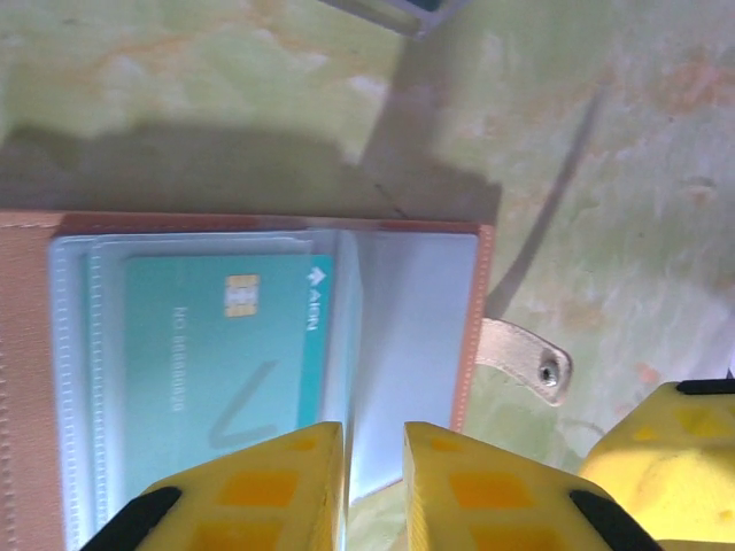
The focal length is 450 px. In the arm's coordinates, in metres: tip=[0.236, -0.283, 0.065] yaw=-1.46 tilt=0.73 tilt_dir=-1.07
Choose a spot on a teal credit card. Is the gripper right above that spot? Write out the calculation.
Teal credit card: at (225, 332)
Going straight down, the gripper lands at: (282, 354)
Error right in the image ≈ -0.015 m
Error up in the image ≈ 0.010 m
Image right, in the arm's axes = (cos(yaw), sin(yaw)) = (cos(-1.46), sin(-1.46)) = (0.111, -0.994)
Image up, in the arm's axes = (-sin(yaw), cos(yaw)) = (0.994, 0.111)
Move = error right × image right + error up × image up = -0.015 × (0.111, -0.994) + 0.010 × (0.994, 0.111) = (0.008, 0.016) m
New position = tip + move = (0.236, -0.283) + (0.008, 0.016) = (0.244, -0.267) m
Distance to move = √(0.008² + 0.016²) = 0.018 m
Lined up (within 0.02 m)? 0.018 < 0.02, so yes
